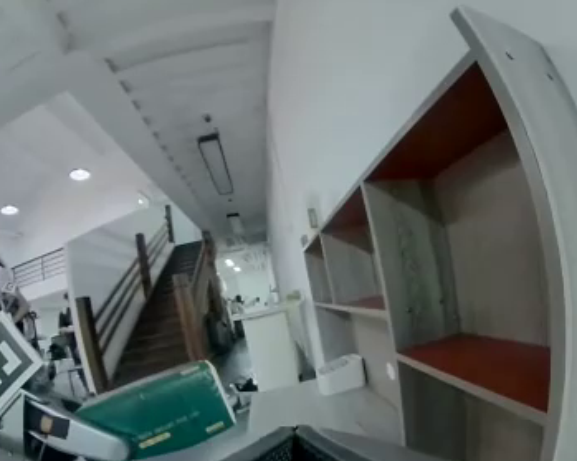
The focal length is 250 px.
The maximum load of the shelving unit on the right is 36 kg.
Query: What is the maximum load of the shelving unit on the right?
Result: 36 kg
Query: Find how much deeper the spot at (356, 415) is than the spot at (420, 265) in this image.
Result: Approximately 212 mm.
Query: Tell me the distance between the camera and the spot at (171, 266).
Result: 4638 mm.
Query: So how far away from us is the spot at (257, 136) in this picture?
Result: Approximately 2859 mm.
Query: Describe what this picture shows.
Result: It is a tilted, wide-angle indoor view of a bright white space, with grey shelving that has reddish-brown surfaces on the right, a wooden staircase on the left, and a green box near the bottom.
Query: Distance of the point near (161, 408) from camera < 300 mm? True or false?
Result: true
